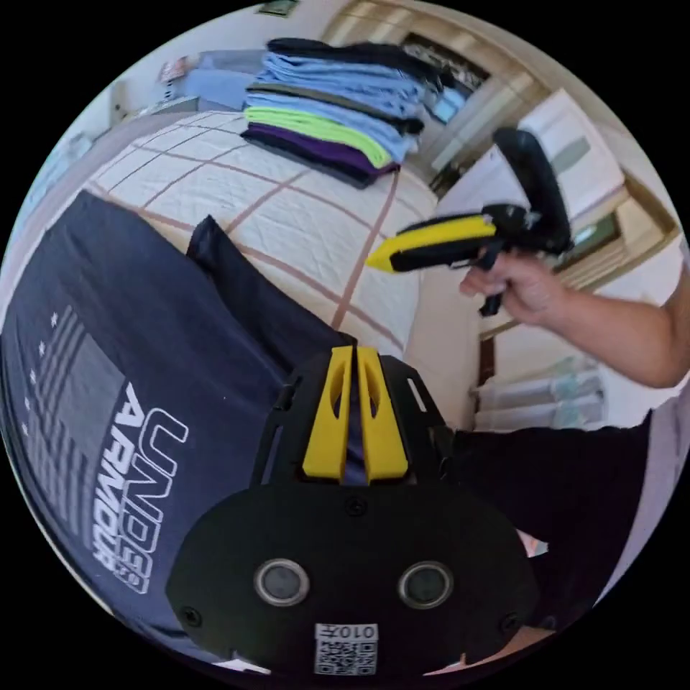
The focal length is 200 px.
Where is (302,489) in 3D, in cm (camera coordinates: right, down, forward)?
(-1.3, 4.0, 5.0)

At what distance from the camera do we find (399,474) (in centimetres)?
6.0

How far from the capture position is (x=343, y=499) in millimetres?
48

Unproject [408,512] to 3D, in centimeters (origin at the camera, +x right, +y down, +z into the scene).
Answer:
(1.7, 4.4, 4.4)

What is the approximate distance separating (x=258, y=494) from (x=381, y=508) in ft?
0.118

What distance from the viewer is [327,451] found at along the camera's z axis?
0.221ft

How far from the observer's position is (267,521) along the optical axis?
0.133 ft

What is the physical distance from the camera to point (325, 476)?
2.37 inches

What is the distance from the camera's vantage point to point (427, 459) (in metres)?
0.063

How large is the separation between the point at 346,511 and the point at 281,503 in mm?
19

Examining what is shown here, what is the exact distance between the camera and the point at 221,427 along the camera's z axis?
0.145 meters

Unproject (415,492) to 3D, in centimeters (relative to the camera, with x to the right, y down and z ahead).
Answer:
(2.0, 4.1, 4.8)

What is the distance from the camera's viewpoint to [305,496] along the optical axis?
0.157ft

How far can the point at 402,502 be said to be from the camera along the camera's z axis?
0.152 feet
